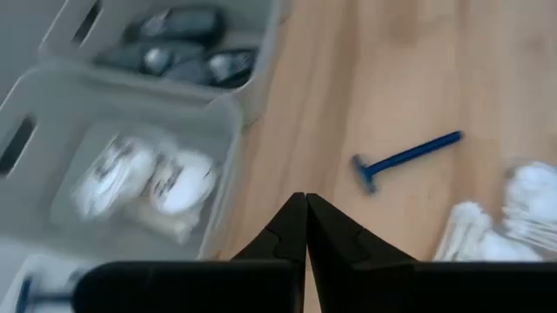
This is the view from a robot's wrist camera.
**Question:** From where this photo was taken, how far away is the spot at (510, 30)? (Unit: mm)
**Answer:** About 328 millimeters.

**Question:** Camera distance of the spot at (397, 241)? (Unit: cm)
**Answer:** About 25.6 centimeters.

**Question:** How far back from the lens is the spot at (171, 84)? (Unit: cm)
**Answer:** About 22.7 centimeters.

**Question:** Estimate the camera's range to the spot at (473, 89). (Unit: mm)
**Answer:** About 304 millimeters.

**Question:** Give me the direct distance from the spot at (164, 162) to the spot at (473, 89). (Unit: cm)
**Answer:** About 33.0 centimeters.

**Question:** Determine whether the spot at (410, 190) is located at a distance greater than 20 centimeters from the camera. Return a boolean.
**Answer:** True

